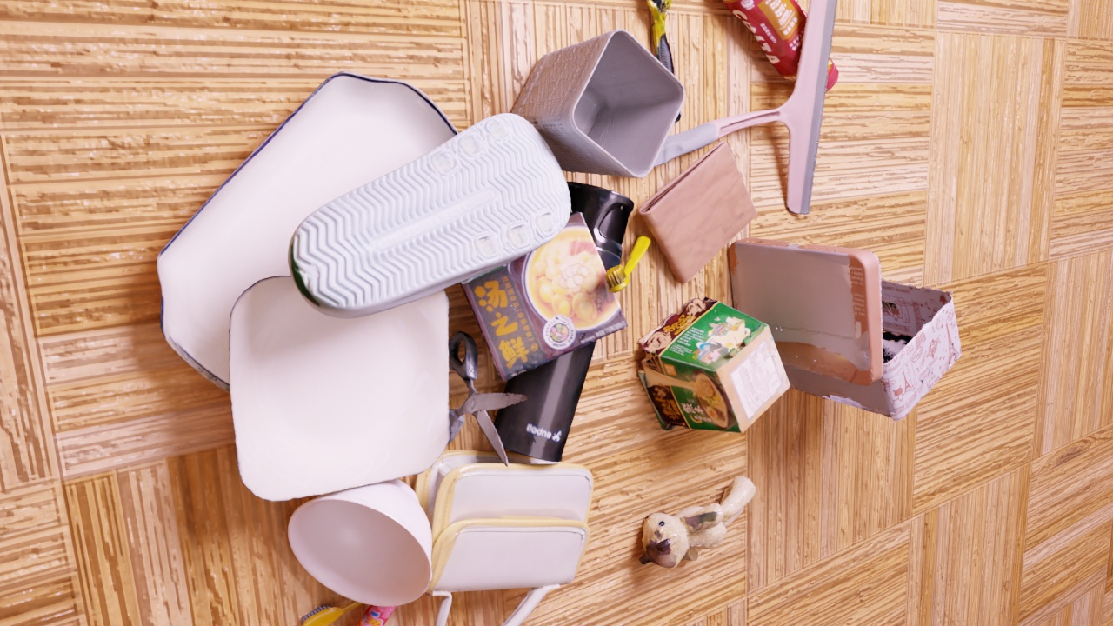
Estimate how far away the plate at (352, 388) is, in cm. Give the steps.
Edges: (289, 277), (289, 500)
Real size across the line of sight ≈ 16.5 cm
Apparent size = 500 - 277 = 223 px
Focal length ≈ 800 px
Depth = focal length × real size / apparent size = 800 × 16.5 / 223 = 59.2 cm
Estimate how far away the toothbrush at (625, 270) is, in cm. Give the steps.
Edges: (642, 235), (610, 291)
Real size across the line of sight ≈ 5.7 cm
Apparent size = √((642 - 610)² + (291 - 235)²) = 64 px
Depth = focal length × real size / apparent size = 800 × 5.7 / 64 = 71.2 cm
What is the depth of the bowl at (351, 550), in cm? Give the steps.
Edges: (289, 542), (431, 542)
Real size across the line of sight ≈ 11.4 cm
Apparent size = 431 - 289 = 142 px
Depth = focal length × real size / apparent size = 800 × 11.4 / 142 = 64.2 cm
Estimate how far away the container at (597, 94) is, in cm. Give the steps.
Edges: (538, 61), (653, 167)
Real size across the line of sight ≈ 13.1 cm
Apparent size = √((653 - 538)² + (167 - 61)²) = 156 px
Depth = focal length × real size / apparent size = 800 × 13.1 / 156 = 67.2 cm
